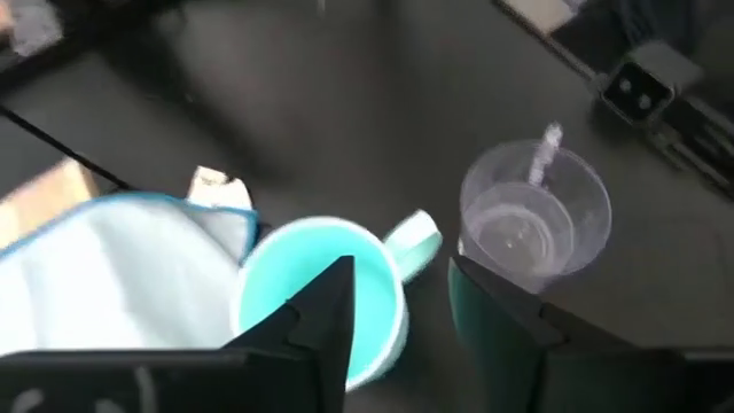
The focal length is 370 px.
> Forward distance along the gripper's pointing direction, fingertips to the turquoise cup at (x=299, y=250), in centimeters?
9.0
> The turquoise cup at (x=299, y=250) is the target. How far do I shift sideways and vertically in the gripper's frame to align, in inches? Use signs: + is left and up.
[1.9, -1.4]
